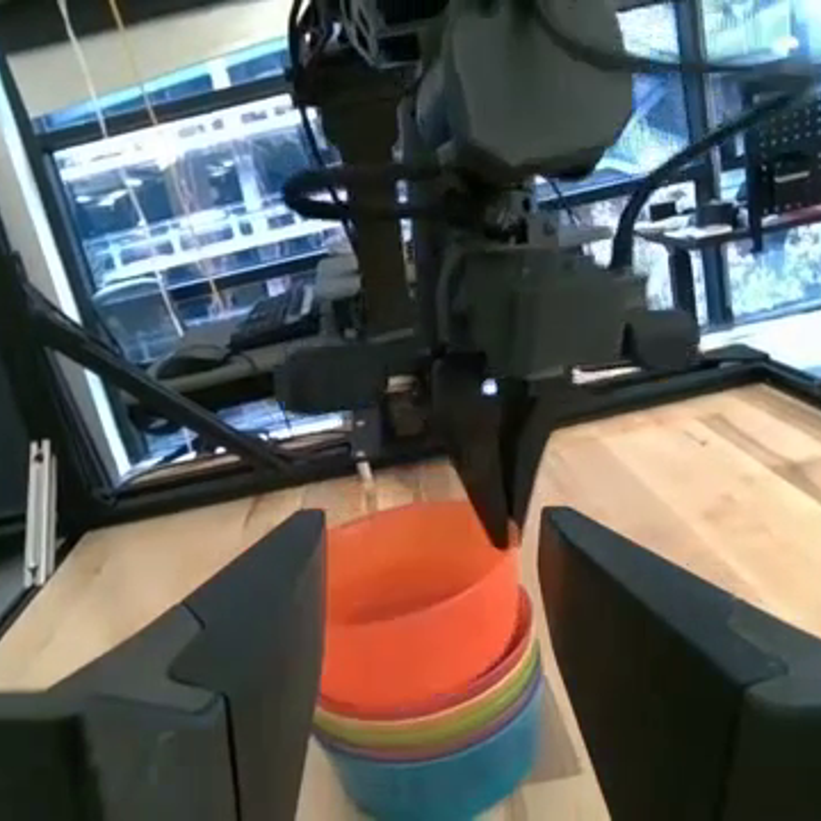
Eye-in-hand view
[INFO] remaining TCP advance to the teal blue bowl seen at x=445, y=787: 0.140 meters
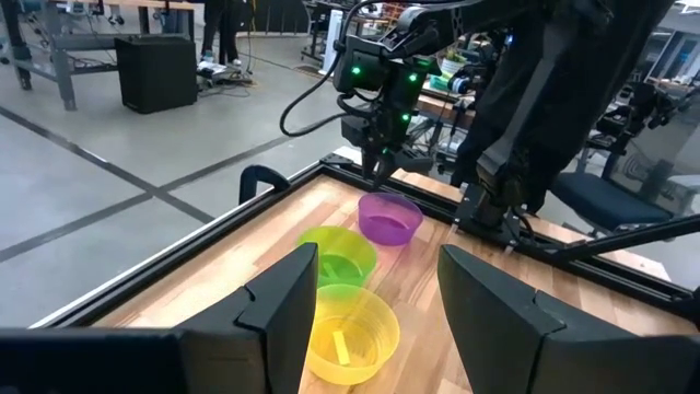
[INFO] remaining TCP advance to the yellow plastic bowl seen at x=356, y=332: 0.261 meters
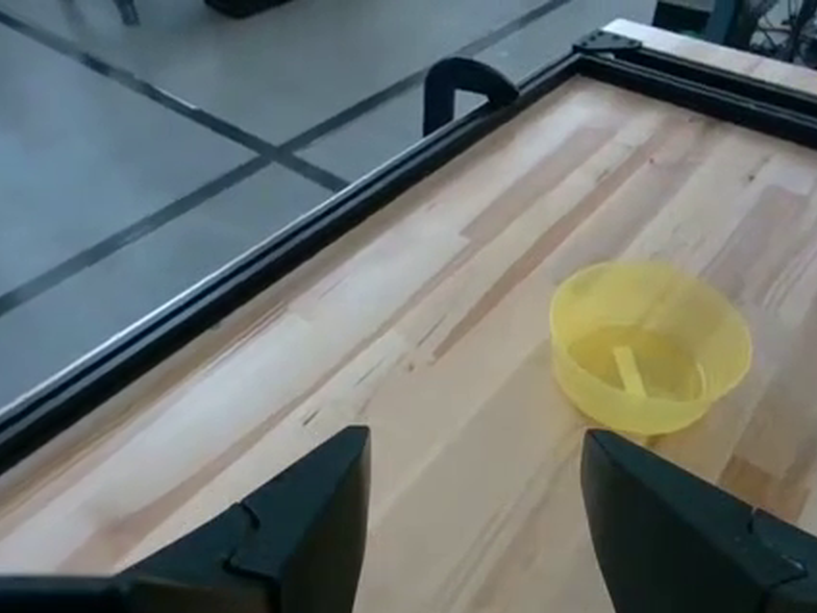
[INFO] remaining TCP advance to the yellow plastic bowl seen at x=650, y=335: 0.303 meters
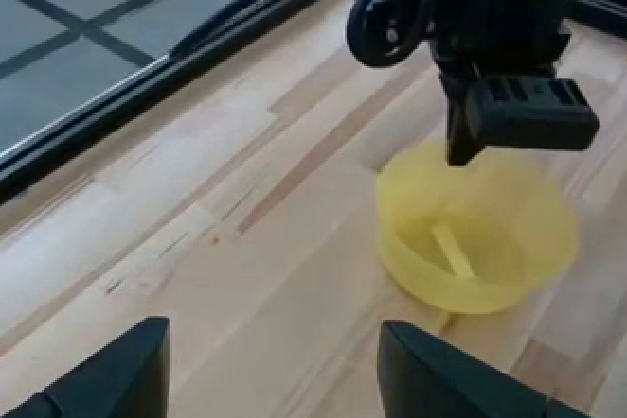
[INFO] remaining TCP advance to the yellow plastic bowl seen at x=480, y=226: 0.288 meters
